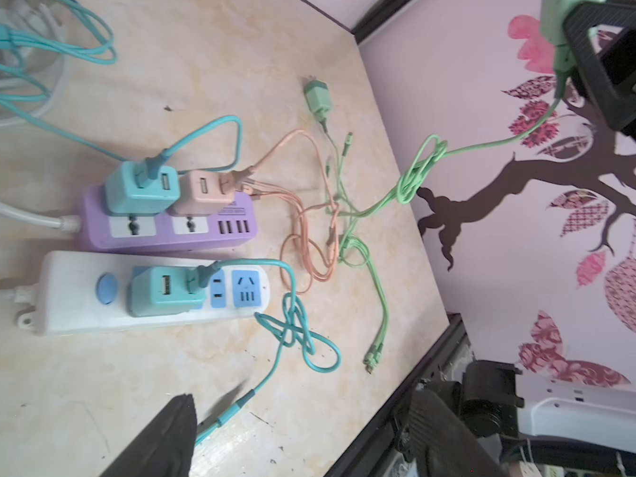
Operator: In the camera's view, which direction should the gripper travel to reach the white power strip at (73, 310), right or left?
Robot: left
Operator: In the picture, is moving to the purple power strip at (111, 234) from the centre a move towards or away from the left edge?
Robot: towards
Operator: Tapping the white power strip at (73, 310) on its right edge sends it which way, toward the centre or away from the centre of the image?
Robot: away from the centre
